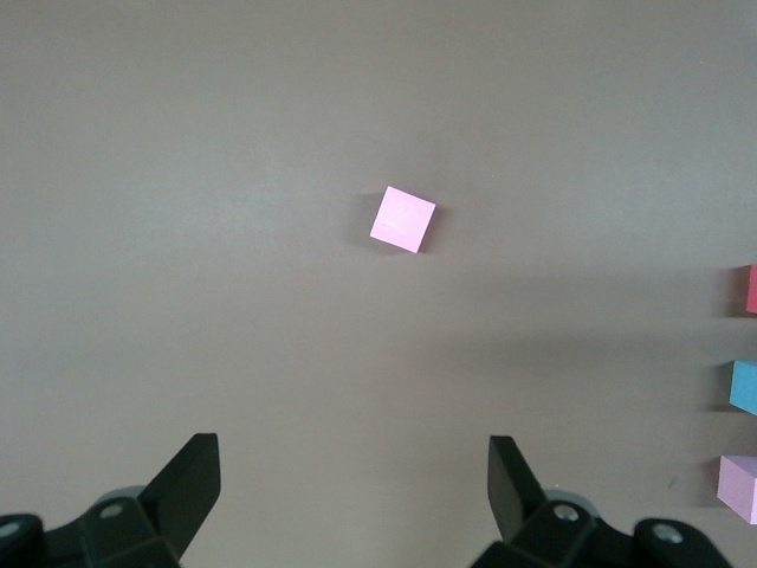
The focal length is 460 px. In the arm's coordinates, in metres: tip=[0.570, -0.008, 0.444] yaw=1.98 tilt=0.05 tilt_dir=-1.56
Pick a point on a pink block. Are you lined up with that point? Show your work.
Pink block: at (403, 218)
Going straight down, the gripper lands at: (391, 312)
Offset right in the picture ≈ 0.020 m
Offset up in the picture ≈ 0.119 m
Picture right, in the arm's axes = (cos(yaw), sin(yaw)) = (cos(1.98), sin(1.98)) = (-0.398, 0.917)
Picture up, in the arm's axes = (-sin(yaw), cos(yaw)) = (-0.917, -0.398)
Move = offset right · picture right + offset up · picture up = 0.020 · (-0.398, 0.917) + 0.119 · (-0.917, -0.398) = (-0.117, -0.029) m
Target = tip + move = (0.570, -0.008) + (-0.117, -0.029) = (0.453, -0.037) m
Distance to move = √((-0.117)² + (-0.029)²) = 0.121 m
Lined up (within 0.02 m)? 0.121 ≥ 0.02, so no
